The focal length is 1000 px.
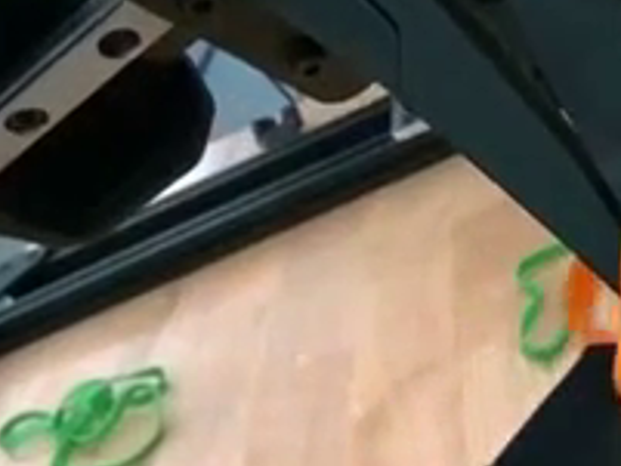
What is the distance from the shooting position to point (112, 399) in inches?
19.77

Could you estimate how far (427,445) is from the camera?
0.357 metres

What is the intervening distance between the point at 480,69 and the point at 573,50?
0.012 metres

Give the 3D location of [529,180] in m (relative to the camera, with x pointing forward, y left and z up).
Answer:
(0.113, -0.025, 0.006)

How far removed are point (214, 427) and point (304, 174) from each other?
0.565 ft

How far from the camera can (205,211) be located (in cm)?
61.5

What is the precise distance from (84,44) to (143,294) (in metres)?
0.440

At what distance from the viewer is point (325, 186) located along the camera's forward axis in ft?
1.816

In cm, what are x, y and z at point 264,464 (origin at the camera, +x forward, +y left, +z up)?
(40.3, 1.6, -9.0)

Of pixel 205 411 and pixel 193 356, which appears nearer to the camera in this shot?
pixel 205 411

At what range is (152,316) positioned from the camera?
0.563m

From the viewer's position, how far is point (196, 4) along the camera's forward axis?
135mm

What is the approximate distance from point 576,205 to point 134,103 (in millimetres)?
99

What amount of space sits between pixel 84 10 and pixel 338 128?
437 mm

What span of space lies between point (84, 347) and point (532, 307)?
27.9cm

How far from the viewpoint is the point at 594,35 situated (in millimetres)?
106

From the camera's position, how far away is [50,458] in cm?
49.7

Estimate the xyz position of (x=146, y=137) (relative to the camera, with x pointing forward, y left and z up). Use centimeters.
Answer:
(18.8, 2.7, 1.7)

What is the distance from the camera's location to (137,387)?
0.496 metres
